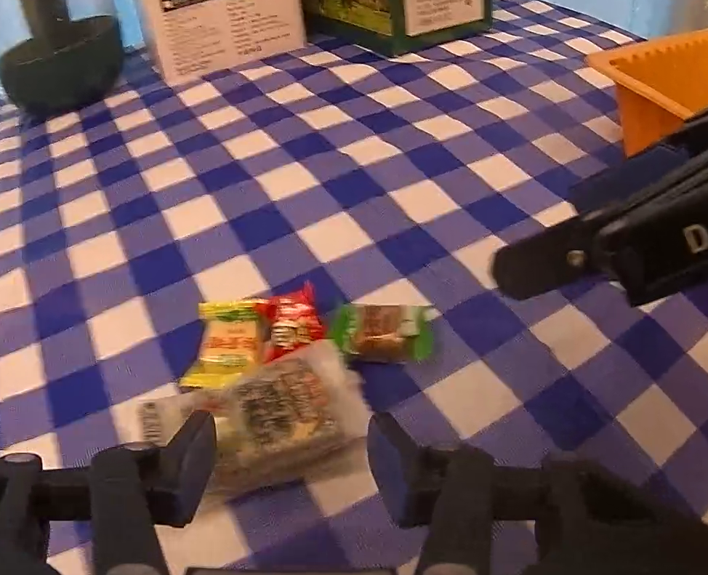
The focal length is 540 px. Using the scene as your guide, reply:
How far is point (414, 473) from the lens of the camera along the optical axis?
9.8cm

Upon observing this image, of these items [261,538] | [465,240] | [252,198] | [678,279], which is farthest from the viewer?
[252,198]

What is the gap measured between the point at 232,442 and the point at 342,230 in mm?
140

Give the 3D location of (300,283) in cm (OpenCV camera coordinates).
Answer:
(-2.5, -0.2, 25.2)

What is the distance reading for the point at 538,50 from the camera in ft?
1.462

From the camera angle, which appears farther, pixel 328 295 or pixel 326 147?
pixel 326 147

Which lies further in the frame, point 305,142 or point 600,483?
point 305,142

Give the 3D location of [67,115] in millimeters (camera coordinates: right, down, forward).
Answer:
(-248, -154, 413)

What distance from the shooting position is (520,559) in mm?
156

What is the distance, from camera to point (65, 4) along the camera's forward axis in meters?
0.396

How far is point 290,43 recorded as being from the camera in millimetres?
462

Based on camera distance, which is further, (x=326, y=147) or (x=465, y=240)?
(x=326, y=147)

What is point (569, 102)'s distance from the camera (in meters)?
0.373

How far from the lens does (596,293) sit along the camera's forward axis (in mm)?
240

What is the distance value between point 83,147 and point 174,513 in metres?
0.356

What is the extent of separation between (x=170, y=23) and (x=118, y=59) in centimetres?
7.4

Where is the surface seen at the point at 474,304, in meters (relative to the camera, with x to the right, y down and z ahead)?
(0.054, 0.008, 0.238)

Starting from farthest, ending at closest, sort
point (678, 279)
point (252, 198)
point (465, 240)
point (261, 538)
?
1. point (252, 198)
2. point (465, 240)
3. point (261, 538)
4. point (678, 279)

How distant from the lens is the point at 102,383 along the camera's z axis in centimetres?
21.3

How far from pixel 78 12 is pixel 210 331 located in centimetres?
37.9

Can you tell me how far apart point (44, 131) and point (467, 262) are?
1.197 feet

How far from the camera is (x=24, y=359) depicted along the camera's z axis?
22.1 cm

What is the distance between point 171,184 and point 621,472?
284mm
